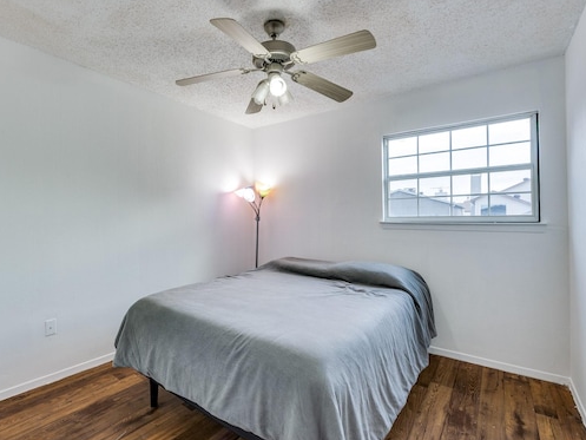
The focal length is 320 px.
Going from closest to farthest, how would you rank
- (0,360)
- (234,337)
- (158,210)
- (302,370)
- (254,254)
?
1. (302,370)
2. (234,337)
3. (0,360)
4. (158,210)
5. (254,254)

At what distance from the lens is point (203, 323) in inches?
65.5

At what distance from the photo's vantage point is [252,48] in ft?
5.54

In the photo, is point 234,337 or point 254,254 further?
point 254,254

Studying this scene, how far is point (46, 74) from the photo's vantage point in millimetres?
2204

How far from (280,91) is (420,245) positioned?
195cm

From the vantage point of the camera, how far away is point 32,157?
2.12 m

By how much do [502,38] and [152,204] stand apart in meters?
3.03

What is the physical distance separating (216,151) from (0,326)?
253 centimetres

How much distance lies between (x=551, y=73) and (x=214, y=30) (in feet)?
8.14

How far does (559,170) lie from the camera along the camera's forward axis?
2.54 m

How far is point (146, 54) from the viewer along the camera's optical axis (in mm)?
2272

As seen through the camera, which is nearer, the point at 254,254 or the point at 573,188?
the point at 573,188

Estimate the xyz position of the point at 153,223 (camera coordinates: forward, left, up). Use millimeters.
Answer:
(2966, 1373, -37)

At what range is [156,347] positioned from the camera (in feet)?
5.85

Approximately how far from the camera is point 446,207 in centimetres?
303

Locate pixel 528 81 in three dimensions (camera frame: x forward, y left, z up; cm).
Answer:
(265, -178, 106)

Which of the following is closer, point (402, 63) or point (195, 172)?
point (402, 63)

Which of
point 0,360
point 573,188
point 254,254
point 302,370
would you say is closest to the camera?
point 302,370

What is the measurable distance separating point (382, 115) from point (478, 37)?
1.08 m

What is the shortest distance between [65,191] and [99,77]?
1.02 m

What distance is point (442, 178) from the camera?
305 cm

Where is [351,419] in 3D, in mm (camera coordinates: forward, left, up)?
(1261, -221, -779)
